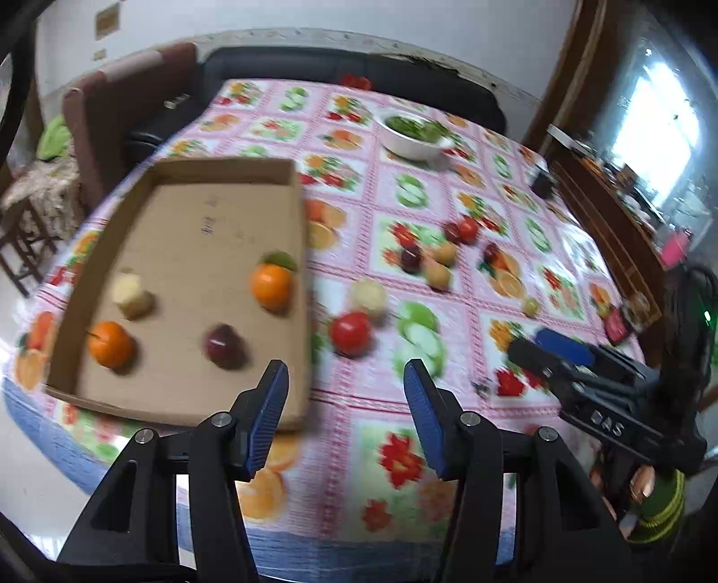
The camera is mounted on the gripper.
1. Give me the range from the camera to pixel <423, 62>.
It's about 1165mm away.
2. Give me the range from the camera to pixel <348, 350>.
It's about 204mm away.
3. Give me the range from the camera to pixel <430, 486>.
It's about 155mm away.
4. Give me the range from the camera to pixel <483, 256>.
It's about 317mm away.
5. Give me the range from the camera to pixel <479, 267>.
It's about 311mm away.
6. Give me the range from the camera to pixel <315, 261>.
It's about 268mm away.
